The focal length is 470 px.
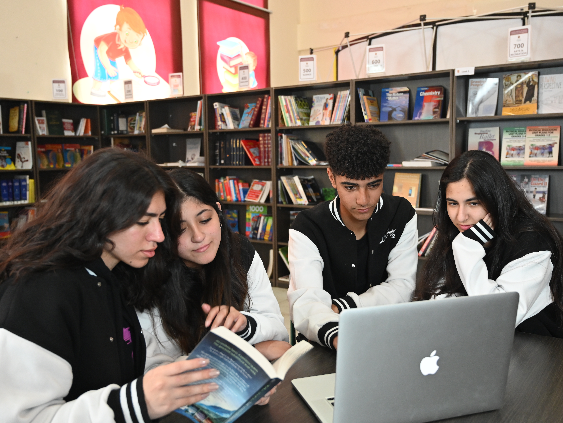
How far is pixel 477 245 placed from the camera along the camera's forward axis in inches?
61.4

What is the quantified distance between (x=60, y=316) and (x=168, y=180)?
407 mm

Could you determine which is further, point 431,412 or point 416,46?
point 416,46

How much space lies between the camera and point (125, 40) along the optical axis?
5572 millimetres

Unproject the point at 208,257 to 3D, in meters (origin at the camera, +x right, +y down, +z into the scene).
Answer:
(-0.21, 0.13, 1.37)

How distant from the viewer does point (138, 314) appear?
1278 millimetres

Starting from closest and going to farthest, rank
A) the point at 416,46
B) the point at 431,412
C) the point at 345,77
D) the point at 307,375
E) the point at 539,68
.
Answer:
the point at 431,412 → the point at 307,375 → the point at 539,68 → the point at 416,46 → the point at 345,77

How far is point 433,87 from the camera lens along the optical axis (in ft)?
12.0

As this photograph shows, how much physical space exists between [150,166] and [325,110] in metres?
3.18

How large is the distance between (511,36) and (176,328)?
10.0 ft

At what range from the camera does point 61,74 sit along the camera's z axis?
5.08m

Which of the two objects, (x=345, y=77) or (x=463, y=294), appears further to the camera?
(x=345, y=77)

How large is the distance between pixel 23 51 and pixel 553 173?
4940 millimetres

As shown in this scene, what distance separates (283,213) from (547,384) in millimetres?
3464

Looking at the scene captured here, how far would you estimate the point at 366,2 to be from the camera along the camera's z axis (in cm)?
738

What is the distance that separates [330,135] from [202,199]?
2.61 feet

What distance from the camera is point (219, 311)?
1148mm

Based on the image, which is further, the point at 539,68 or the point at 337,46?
the point at 337,46

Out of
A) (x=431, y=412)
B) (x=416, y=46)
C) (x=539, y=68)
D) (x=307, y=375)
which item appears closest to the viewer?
(x=431, y=412)

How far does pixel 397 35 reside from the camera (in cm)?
452

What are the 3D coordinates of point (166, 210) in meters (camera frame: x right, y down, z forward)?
(-0.30, 0.00, 1.25)

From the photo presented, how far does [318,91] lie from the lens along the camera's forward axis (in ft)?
14.1

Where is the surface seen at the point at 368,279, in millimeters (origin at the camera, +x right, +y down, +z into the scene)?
(352, 276, 1911)
